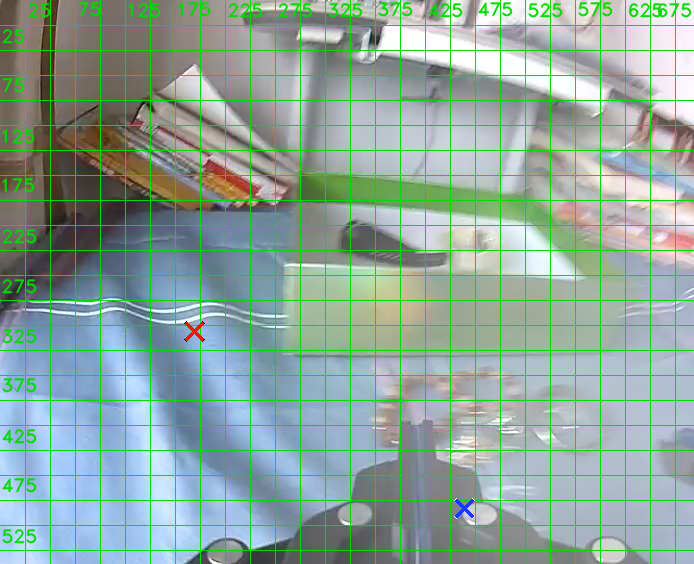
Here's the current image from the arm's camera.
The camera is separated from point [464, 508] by 8 centimetres.
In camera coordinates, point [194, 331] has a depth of 30 centimetres.
